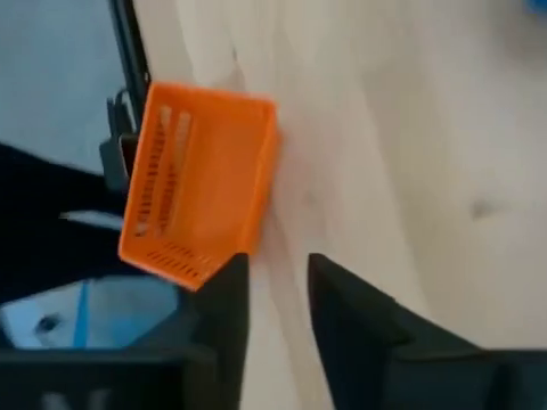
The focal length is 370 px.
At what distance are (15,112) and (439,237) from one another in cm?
177.5

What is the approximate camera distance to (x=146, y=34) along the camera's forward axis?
349 millimetres

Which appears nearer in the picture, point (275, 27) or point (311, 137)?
point (311, 137)

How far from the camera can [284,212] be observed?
0.923 feet

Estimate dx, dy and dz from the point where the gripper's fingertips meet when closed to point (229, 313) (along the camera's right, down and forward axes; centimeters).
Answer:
(-1.1, 0.2, -4.4)

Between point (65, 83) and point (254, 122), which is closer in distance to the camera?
point (254, 122)

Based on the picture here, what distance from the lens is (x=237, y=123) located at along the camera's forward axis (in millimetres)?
295

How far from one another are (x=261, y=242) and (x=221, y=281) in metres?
0.206

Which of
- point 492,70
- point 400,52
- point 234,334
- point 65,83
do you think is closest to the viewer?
point 234,334

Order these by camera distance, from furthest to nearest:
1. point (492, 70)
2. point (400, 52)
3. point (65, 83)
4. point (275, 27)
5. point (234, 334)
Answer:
point (65, 83) → point (275, 27) → point (400, 52) → point (492, 70) → point (234, 334)

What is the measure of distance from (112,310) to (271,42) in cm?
114.1

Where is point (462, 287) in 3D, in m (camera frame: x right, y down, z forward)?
(0.117, 0.052, 0.237)

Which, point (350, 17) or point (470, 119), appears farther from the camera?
point (350, 17)

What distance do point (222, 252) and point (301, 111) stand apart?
128 mm

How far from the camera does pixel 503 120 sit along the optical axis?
23.7 cm

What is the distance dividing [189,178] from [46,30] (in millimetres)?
1561

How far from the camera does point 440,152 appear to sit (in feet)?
0.815

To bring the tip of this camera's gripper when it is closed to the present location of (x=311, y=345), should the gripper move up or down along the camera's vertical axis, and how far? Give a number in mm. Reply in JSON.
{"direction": "down", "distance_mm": 83}

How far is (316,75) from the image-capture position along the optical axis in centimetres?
28.8

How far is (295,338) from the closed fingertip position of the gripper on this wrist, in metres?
0.179

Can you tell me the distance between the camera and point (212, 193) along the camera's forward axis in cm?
30.4

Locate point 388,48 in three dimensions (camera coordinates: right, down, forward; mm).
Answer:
(82, -113, 270)

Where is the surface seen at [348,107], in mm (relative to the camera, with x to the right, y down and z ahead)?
(54, -72, 275)

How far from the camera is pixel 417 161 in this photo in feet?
0.830

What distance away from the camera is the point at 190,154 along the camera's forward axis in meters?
0.311

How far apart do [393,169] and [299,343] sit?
141 millimetres

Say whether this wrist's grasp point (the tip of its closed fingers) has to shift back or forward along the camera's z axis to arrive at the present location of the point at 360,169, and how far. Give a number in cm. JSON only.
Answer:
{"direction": "forward", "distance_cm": 15.6}
